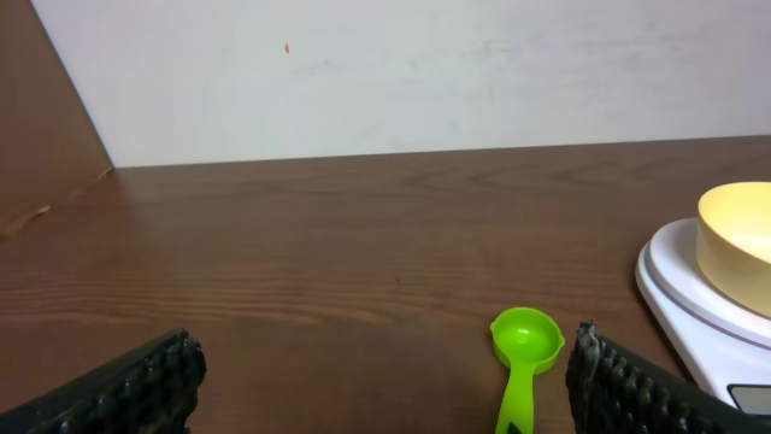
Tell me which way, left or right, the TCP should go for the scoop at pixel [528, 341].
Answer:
right
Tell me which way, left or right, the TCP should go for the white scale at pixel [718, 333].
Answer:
right
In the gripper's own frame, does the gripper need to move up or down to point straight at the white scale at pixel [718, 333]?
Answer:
down
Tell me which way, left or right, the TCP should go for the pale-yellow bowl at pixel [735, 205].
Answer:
right
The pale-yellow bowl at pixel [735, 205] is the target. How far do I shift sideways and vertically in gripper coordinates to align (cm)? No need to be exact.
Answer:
right by 26 cm / down by 5 cm
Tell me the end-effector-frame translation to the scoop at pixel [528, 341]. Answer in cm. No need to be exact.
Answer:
right by 10 cm / down by 13 cm / forward by 14 cm
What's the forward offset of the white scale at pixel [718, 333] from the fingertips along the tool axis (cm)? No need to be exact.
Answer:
13 cm
